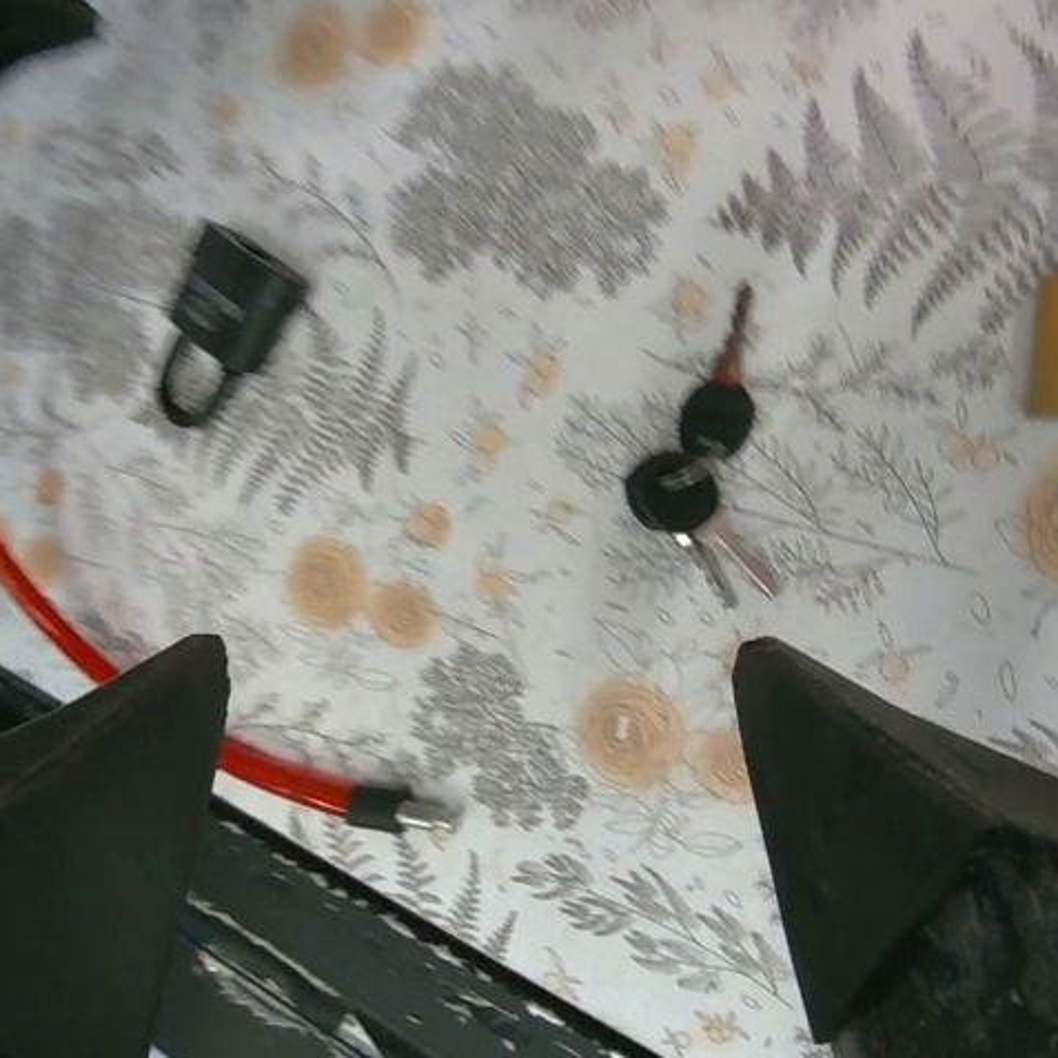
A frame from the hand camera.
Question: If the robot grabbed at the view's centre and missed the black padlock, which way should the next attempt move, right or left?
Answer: left

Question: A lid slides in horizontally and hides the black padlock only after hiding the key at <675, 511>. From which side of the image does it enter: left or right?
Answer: right

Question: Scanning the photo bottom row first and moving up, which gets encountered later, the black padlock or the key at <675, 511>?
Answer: the black padlock

